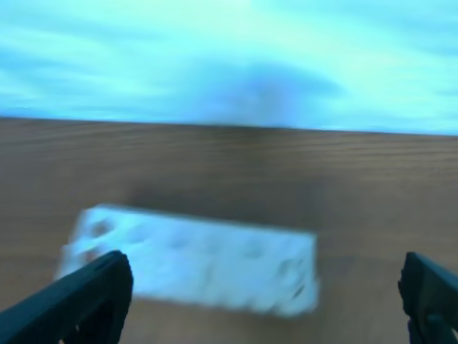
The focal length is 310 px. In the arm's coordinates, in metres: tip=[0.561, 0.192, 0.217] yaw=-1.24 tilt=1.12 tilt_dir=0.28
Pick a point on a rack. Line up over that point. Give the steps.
Rack: at (195, 260)
Spot straight below the gripper: (259, 322)
Error right in the picture ≈ -0.053 m
Error up in the picture ≈ 0.037 m
Picture right, in the arm's axes = (cos(yaw), sin(yaw)) = (cos(-1.24), sin(-1.24)) = (0.325, -0.946)
Picture up, in the arm's axes = (-sin(yaw), cos(yaw)) = (0.946, 0.325)
Move = error right × picture right + error up × picture up = -0.053 × (0.325, -0.946) + 0.037 × (0.946, 0.325) = (0.018, 0.062) m
New position = tip + move = (0.561, 0.192) + (0.018, 0.062) = (0.579, 0.254) m
Distance to move = √(0.018² + 0.062²) = 0.065 m
Lined up before the move (within 0.02 m)? 0.065 ≥ 0.02, so no
